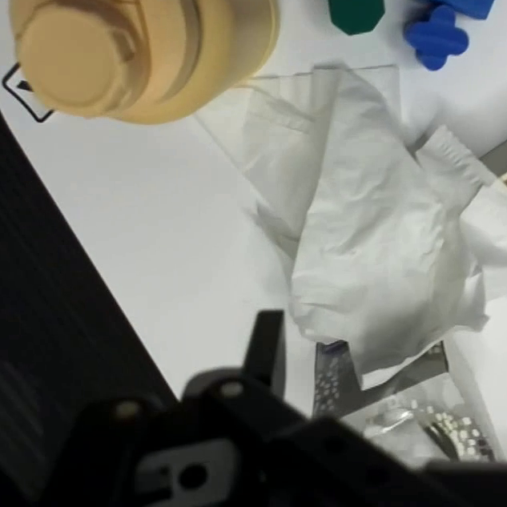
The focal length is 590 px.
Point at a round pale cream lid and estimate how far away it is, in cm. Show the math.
Position in the image: (82, 62)
Edge pixels: (28, 78), (136, 34)
Size in the image = √((136 - 28)² + (78 - 34)²) = 117 px
Physical size ≈ 4.1 cm
Depth = focal length × physical size / size in the image = 590 × 4.1 / 117 = 20.7 cm
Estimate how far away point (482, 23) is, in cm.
44.4
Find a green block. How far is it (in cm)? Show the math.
Position in the image: (360, 2)
Edge pixels: (328, 5), (384, 5)
Size in the image = 384 - 328 = 56 px
Physical size ≈ 3.8 cm
Depth = focal length × physical size / size in the image = 590 × 3.8 / 56 = 40.0 cm
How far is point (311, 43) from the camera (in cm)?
45.2
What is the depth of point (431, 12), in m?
0.410
